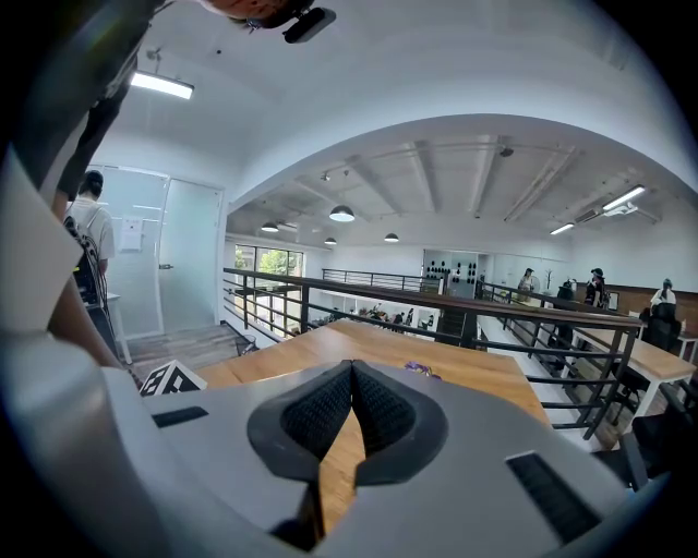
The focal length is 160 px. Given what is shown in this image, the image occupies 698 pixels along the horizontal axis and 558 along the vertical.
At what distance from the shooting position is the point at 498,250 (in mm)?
4203

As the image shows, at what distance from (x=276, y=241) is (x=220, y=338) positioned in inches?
163.64

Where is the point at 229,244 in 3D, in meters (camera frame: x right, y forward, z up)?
(-3.980, 4.520, 1.117)

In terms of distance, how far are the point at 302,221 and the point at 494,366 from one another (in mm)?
6342

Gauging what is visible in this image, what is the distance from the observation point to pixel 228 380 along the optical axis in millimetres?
382

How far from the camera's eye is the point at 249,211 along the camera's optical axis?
183.78 inches

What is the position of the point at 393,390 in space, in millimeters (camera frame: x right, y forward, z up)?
(19, 68, -53)

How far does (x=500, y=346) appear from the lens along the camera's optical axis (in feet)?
2.37

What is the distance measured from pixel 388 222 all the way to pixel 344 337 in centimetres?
574.1

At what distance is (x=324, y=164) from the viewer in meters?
1.45

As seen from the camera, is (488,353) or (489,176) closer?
(488,353)

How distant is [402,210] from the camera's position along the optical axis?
5.18 meters

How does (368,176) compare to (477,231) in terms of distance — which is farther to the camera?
(477,231)

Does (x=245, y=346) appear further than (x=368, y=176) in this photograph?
No

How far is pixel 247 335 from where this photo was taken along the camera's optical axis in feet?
6.68

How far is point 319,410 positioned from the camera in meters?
0.07

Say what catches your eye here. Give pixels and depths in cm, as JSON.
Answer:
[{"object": "black railing", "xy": [436, 300], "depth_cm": 89.5}]

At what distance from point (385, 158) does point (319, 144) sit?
239.7 cm
